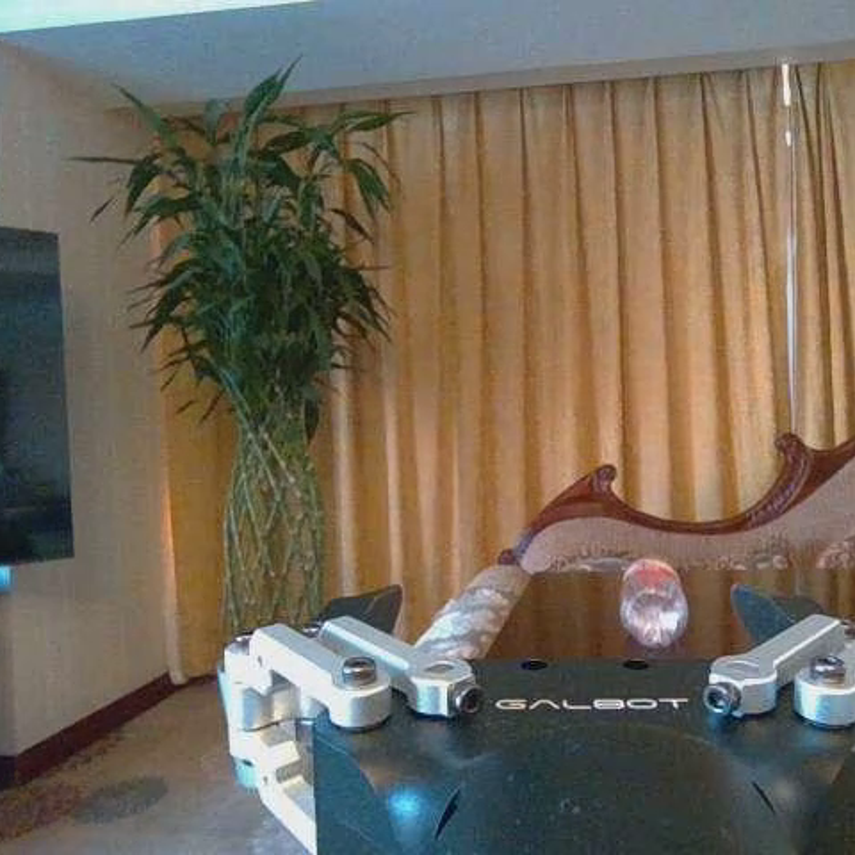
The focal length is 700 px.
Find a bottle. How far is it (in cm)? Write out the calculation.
Position in the image: (656, 610)
Edges: (620, 602), (686, 602)
Size in pixels = 686 − 620 = 66 px
Physical size ≈ 6.2 cm
Distance = focal length × physical size / size in pixels = 700 × 6.2 / 66 = 65.8 cm
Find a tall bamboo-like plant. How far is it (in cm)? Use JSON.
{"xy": [264, 294], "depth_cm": 202.9}
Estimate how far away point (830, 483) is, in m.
2.098
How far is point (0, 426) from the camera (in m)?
1.904
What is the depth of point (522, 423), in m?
2.728
